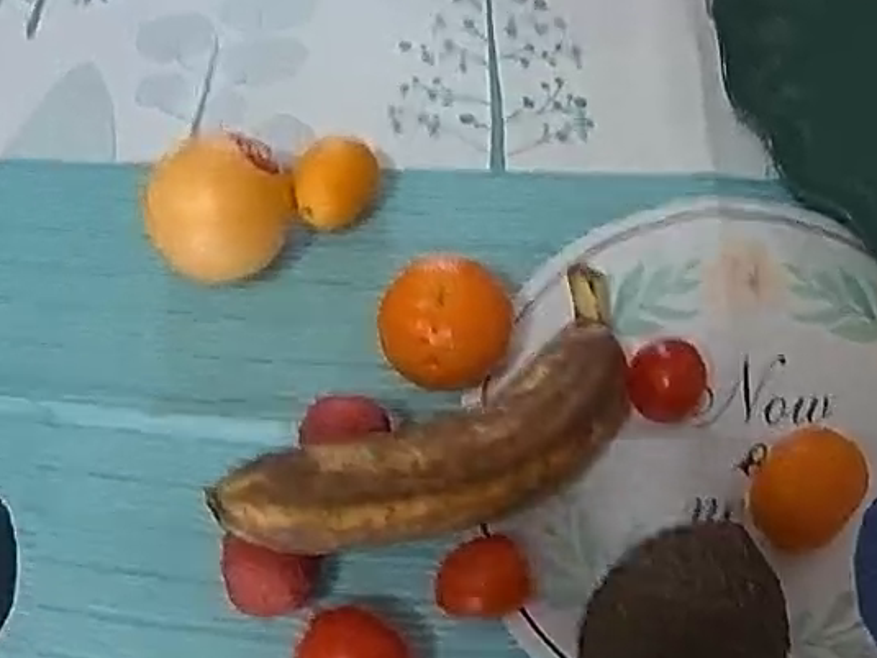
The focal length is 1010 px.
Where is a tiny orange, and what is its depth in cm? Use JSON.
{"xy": [443, 320], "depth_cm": 32.7}
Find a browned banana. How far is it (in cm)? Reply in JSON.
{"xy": [443, 475], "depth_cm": 28.6}
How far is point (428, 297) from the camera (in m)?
0.330
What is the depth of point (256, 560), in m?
0.287
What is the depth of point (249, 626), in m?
0.304
